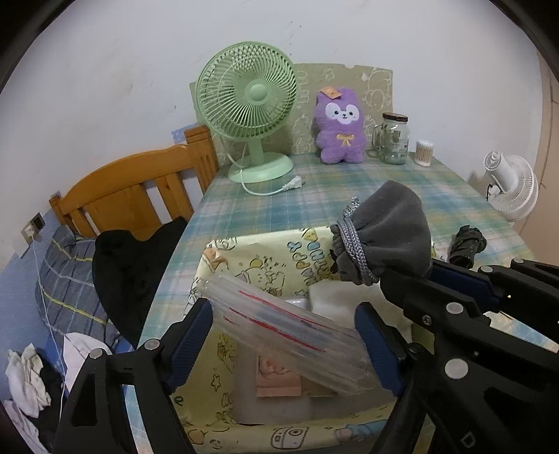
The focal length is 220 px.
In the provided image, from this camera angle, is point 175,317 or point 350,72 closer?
point 175,317

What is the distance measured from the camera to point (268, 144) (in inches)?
23.38

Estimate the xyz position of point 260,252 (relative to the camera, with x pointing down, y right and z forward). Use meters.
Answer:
(0.007, -0.019, 0.184)

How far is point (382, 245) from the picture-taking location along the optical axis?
9.5 centimetres

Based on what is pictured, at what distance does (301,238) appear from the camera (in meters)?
0.18

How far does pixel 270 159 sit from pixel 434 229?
42.5 centimetres

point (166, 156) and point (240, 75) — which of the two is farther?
point (166, 156)

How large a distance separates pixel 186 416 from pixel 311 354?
80 millimetres

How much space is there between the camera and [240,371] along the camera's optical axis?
0.17m

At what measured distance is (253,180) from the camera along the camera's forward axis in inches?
19.27

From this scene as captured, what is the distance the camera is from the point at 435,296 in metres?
0.07

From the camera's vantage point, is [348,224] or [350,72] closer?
[348,224]

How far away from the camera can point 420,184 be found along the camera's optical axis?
1.374 feet

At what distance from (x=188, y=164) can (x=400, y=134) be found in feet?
2.02

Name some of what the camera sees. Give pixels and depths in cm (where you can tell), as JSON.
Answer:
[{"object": "clear zip bag", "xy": [293, 332]}, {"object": "purple plush toy", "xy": [342, 127], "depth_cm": 47.1}, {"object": "yellow cartoon-print fabric basket", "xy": [245, 258], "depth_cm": 18.8}, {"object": "wooden bed", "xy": [140, 189], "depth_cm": 62.8}, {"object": "grey drawstring pouch", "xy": [388, 231], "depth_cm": 9.5}, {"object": "green fan", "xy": [250, 105], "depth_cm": 33.7}]

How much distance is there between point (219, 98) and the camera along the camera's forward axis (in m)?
0.31

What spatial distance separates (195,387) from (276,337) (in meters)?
0.07

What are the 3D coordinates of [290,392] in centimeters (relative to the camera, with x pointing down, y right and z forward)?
(12.5, 0.7, 15.1)
